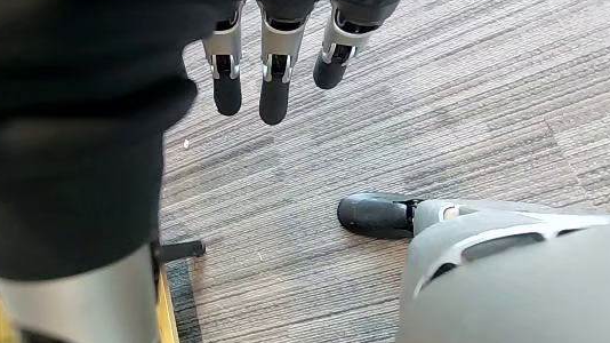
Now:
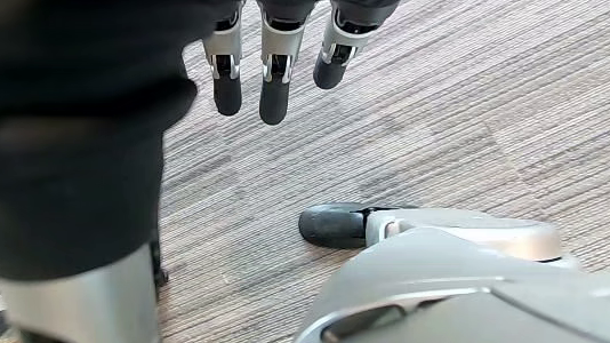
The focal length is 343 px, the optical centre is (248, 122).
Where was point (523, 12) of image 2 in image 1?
[600, 8]
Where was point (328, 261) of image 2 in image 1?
[365, 249]
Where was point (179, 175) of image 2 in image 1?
[222, 153]
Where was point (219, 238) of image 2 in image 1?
[257, 216]
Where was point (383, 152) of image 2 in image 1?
[432, 145]
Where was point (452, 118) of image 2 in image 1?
[512, 115]
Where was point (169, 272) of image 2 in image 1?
[206, 244]
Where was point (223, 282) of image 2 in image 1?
[257, 259]
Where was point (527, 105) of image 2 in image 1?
[594, 108]
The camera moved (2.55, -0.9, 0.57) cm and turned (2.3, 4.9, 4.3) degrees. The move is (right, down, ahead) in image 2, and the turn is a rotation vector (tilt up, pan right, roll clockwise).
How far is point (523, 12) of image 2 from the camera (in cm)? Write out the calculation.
In image 1: (600, 8)
Lens distortion: too large to triangulate
Depth ≈ 50.4 cm
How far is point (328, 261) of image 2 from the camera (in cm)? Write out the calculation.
In image 1: (365, 249)
Lens distortion: small
With the camera's turn undone = (365, 249) rotated by (-2.3, -4.9, -4.3) degrees = (344, 253)
Disparity in x = 344 − 328 = 16 px
Pixels from centre = 344 − 248 = 96 px
Depth = (focal length × move right − pixels from centre × move ahead) ÷ disparity = (343 × 2.55 − 96 × 0.57) ÷ 16 = (874.65 − 54.72) ÷ 16 = 819.93 ÷ 16 = 51.2 cm
